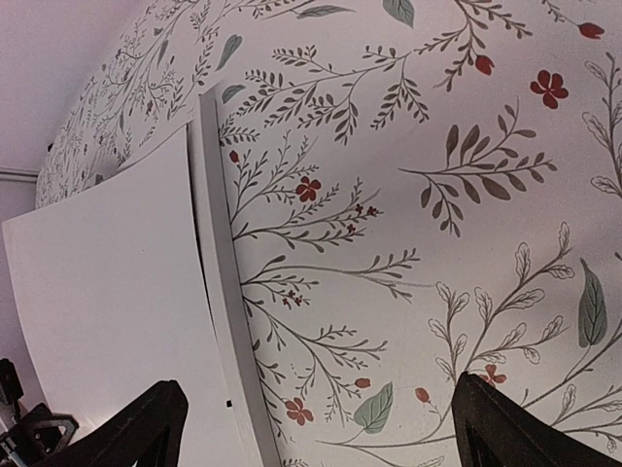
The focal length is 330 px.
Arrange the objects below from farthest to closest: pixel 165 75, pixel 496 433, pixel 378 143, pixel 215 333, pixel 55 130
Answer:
pixel 55 130 → pixel 165 75 → pixel 215 333 → pixel 378 143 → pixel 496 433

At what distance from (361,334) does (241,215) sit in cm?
10.1

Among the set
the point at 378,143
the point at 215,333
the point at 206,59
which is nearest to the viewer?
the point at 378,143

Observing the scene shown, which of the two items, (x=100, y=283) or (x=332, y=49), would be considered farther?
(x=100, y=283)

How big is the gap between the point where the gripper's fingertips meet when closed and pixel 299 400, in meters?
0.091

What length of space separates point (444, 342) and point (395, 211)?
0.205ft

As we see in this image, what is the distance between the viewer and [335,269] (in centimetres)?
16.2

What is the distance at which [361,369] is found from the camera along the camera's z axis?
0.500 ft

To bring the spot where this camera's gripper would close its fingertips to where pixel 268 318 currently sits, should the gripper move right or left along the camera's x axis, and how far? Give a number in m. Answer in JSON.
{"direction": "left", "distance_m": 0.027}

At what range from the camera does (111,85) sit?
357 mm

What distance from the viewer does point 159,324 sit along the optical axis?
23.5 centimetres

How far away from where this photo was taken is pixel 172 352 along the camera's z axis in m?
0.227

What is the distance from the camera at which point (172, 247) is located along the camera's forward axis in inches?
9.19

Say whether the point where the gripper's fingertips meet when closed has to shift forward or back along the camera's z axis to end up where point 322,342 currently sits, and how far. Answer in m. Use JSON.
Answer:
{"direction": "forward", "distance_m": 0.072}

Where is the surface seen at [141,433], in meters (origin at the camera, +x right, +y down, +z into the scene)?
(-0.047, 0.055, 0.071)

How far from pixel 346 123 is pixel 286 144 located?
0.127ft

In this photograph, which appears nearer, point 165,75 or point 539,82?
point 539,82

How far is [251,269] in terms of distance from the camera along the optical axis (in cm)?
19.5

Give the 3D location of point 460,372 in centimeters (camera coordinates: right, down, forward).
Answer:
(6.4, 6.1, 12.6)

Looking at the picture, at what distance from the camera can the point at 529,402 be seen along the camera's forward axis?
107 mm

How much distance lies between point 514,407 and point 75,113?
0.674 metres

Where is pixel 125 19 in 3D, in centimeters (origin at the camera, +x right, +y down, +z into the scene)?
(-27.0, -30.5, 35.8)

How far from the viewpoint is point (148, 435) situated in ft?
0.243

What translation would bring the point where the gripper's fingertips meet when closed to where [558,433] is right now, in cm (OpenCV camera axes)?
(5.6, -0.5, -4.1)

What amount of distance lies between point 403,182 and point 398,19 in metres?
0.087

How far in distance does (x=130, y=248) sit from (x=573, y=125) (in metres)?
0.313

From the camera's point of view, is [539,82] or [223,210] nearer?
[539,82]
